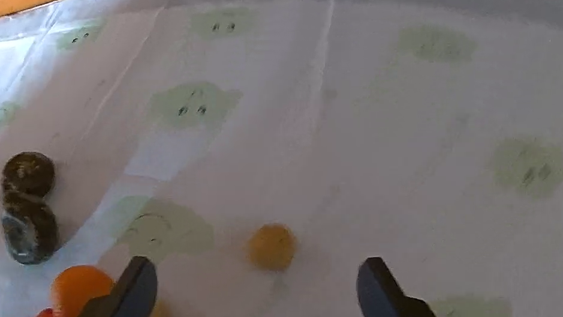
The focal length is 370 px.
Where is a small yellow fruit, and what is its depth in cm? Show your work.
Position in the image: (271, 248)
Endpoints: (247, 242), (295, 250)
Span in pixels = √((295 - 247)² + (250 - 242)²) = 49 px
Real span ≈ 2.4 cm
Distance from the camera = focal length · real span / span in pixels = 370 · 2.4 / 49 = 18.1 cm
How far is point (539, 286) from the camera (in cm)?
15.1
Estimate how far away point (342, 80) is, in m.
0.250
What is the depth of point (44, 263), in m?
0.213
